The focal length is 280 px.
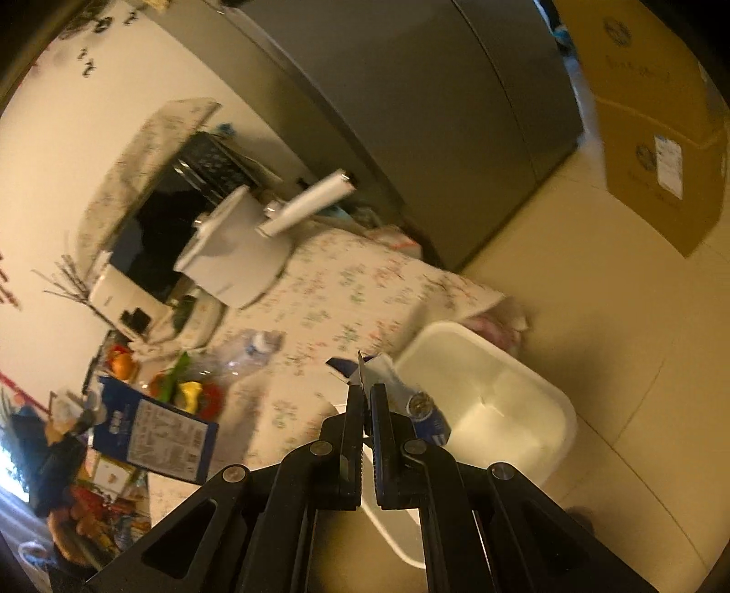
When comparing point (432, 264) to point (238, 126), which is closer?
point (432, 264)

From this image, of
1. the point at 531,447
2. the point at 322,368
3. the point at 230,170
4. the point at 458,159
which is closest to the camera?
the point at 322,368

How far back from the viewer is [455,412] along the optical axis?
0.459 metres

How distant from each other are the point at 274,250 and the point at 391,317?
0.337 m

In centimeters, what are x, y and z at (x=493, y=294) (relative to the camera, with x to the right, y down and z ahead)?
(15.3, -3.2, 31.6)

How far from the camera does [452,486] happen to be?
2.39 inches

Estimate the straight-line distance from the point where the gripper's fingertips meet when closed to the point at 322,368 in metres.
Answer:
0.215

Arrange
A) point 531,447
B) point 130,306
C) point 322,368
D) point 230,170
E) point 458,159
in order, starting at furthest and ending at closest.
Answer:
point 130,306
point 230,170
point 458,159
point 531,447
point 322,368

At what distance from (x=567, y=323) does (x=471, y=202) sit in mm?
343

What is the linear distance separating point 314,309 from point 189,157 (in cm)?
54.9

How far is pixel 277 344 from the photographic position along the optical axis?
16.71 inches

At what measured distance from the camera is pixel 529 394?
0.847ft

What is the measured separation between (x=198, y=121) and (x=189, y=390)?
602mm

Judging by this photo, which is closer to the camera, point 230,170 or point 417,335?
point 417,335

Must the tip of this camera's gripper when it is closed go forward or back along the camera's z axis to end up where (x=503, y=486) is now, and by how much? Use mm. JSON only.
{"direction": "back", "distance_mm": 69}

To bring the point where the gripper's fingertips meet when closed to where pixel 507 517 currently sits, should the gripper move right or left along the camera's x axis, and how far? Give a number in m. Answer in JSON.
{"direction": "right", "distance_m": 0.033}

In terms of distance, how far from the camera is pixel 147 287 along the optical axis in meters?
0.623

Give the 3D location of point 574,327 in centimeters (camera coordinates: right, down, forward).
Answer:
(42.0, 1.2, 45.7)

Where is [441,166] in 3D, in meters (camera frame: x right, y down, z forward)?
(0.152, -0.315, 0.496)

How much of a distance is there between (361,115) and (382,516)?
57.5 cm

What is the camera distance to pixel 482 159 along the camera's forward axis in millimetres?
524

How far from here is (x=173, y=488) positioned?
0.397m

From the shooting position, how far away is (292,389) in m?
0.347

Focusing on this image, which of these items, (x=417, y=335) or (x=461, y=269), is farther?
(x=461, y=269)

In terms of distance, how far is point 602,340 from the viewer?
405mm

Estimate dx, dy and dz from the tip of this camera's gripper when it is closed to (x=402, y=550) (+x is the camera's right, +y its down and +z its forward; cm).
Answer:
(3.3, 19.0, 7.9)

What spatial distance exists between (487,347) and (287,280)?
38.7cm
